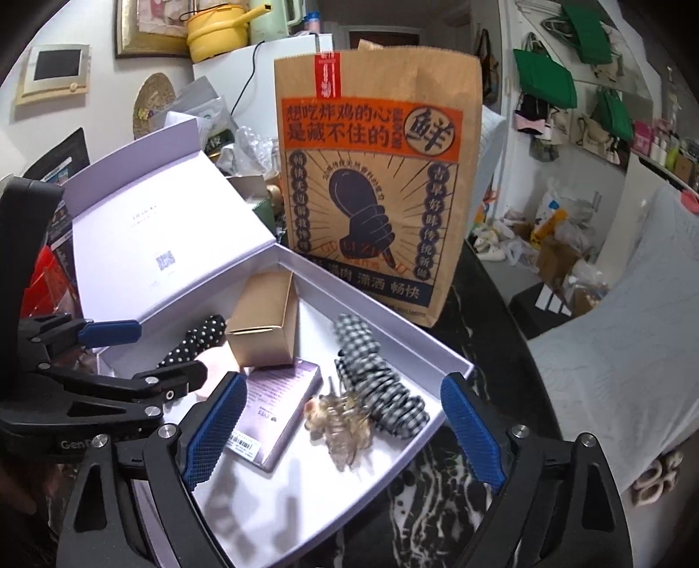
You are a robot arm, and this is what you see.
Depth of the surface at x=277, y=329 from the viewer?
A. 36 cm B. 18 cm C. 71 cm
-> B
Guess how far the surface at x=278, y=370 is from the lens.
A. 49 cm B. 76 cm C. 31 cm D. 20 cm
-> D
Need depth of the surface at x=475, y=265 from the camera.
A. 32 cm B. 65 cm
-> A
